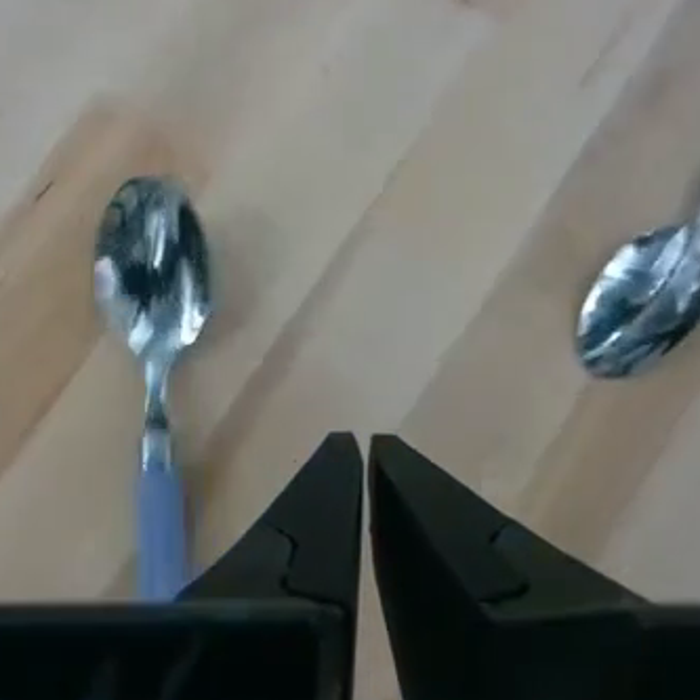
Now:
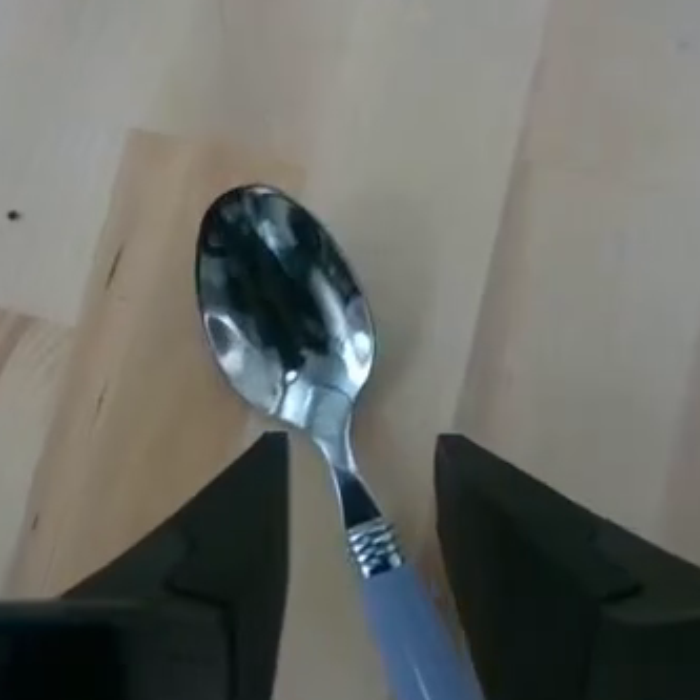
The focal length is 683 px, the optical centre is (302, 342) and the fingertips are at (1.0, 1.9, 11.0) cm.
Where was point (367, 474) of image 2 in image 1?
[171, 402]
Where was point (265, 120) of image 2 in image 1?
[196, 126]
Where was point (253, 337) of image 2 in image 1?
[122, 285]
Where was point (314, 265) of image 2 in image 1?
[183, 255]
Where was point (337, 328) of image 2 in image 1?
[184, 297]
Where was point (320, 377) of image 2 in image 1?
[161, 326]
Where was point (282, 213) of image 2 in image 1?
[175, 212]
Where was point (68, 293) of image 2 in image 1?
[2, 195]
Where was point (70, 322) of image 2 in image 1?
out of view
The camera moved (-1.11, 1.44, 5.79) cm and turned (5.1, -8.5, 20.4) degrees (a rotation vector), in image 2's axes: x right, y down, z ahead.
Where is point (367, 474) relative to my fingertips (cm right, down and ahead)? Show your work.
Same point in image 1: (171, 402)
Lens distortion: small
Without the rotation = (171, 402) rotated by (-5.1, 8.5, -20.4) degrees = (310, 486)
Shift in x = 310 - 367 = -57 px
Pixels from centre = 310 - 302 = 8 px
Depth = (focal length * move right - pixels from centre * move ahead) / shift = (683 * (-1.11) - 8 * 5.79) / (-57) = (-758.13 - 46.32) / (-57) = -804.45 / (-57) = 14.1 cm
Right of the camera = (x - centre x) * depth / focal length = (367 - 302) * 14.1 / 683 = 1.3 cm
Down from the camera = (y - centre y) * depth / focal length = (474 - 342) * 14.1 / 683 = 2.7 cm
From the fingertips = (right, down, depth) - fingertips = (1.3, 2.7, 14.1) - (1.0, 1.9, 11.0) = (0.3, 0.8, 3.1) cm
Between the fingers? no
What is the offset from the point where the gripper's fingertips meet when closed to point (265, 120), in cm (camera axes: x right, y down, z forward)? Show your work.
Same point in image 1: (196, 126)
Lens distortion: small
Without the rotation = (196, 126) rotated by (-5.1, 8.5, -20.4) degrees = (242, 224)
Shift in y = 224 - 120 = 104 px
Pixels from centre = 224 - 342 = -118 px
Depth = (focal length * move down - pixels from centre * move ahead) / shift = (683 * 1.44 - (-118) * 5.79) / 104 = (983.52 - (-683.22)) / 104 = 1666.74 / 104 = 16.0 cm
Right of the camera = (x - centre x) * depth / focal length = (265 - 302) * 16.0 / 683 = -0.9 cm
Down from the camera = (y - centre y) * depth / focal length = (120 - 342) * 16.0 / 683 = -5.2 cm
From the fingertips = (right, down, depth) - fingertips = (-0.9, -5.2, 16.0) - (1.0, 1.9, 11.0) = (-1.9, -7.1, 5.0) cm
Between the fingers? no
